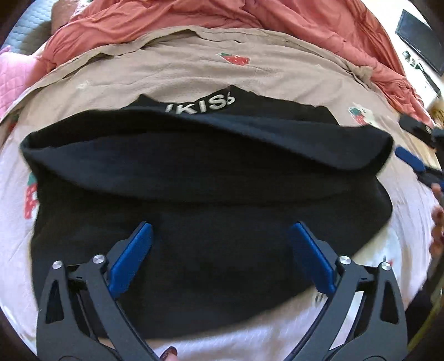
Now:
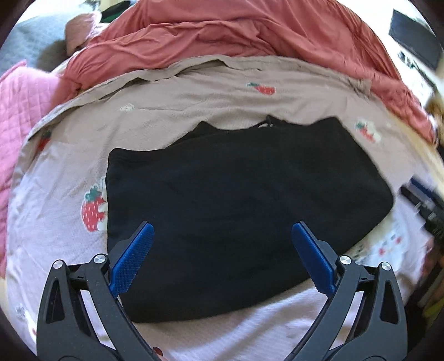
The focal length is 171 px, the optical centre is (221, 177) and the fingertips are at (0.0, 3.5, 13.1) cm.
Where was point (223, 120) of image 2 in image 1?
[173, 92]
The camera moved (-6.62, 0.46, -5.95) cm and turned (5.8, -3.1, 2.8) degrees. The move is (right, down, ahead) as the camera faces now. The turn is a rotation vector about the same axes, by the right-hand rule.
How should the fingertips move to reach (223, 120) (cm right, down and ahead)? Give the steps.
Same point in image 1: (173, 92)
Lens distortion: too large to triangulate
Depth by eye ≈ 28.6 cm
Right of the camera ≈ 0.3 cm
Down from the camera ≈ -9.9 cm
From the fingertips = (right, down, depth) − fingertips = (0.3, -9.9, 28.6) − (0.0, 3.5, 13.1) = (0.3, -13.4, 15.5) cm
Would the fingertips close on that exact spot? no
